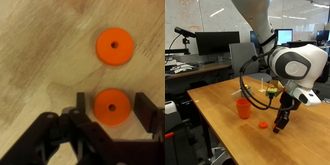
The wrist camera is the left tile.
Estimate depth: the disk near (118, 108). No need to be exact.
=> 161 mm, roughly.
What width must the gripper clear to close on the disk near (118, 108)? No need to be exact.
=> I'd say 36 mm.
